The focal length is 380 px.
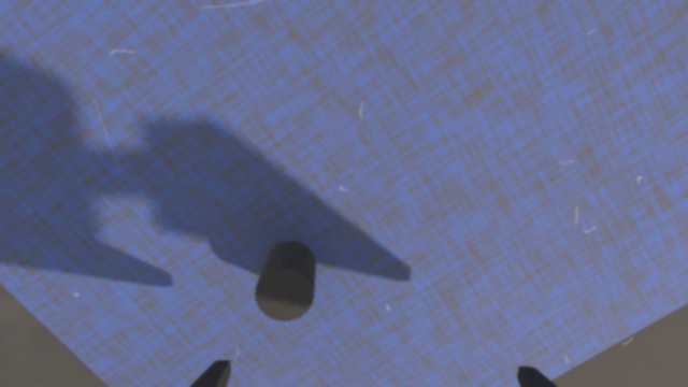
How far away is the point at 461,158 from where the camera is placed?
0.454 ft

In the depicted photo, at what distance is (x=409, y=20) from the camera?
0.126 meters

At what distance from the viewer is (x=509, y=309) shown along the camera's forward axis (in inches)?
6.12

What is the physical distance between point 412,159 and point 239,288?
0.270ft

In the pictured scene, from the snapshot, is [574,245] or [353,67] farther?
[574,245]

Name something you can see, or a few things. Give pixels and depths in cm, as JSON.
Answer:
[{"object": "cap", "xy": [287, 282], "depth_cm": 12.3}]

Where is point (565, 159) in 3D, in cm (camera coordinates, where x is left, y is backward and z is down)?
(-8.1, -14.0, -1.2)

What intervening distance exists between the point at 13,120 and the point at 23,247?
46mm

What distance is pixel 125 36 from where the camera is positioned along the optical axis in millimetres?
124

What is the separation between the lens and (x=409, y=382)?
0.533 feet

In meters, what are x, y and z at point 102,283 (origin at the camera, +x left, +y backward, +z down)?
(0.092, -0.145, 0.034)

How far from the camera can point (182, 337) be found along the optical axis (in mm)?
153

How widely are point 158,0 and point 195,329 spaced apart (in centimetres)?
11.9

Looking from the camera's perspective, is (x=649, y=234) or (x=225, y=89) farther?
(x=649, y=234)

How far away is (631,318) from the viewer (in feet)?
0.521

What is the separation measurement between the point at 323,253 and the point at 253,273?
0.028 metres

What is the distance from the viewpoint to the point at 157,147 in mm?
133

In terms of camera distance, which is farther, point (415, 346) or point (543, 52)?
point (415, 346)
